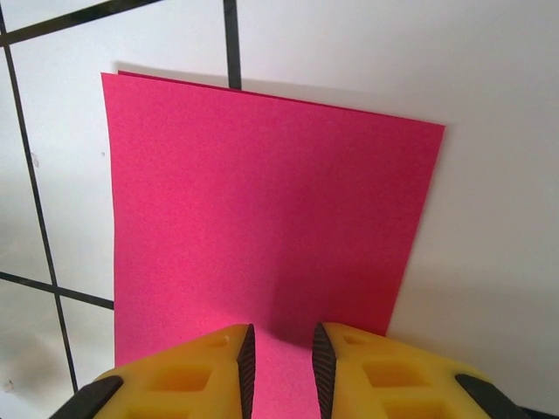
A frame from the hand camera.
| the paper @ 263,210–point 233,361 distance (metres) | 0.039 |
| excess range of point 69,177 relative to the paper @ 263,210 (metres) | 0.035 |
| point 411,232 depth value (metres) | 0.076 |
| camera depth of point 237,140 (metres) | 0.091 |
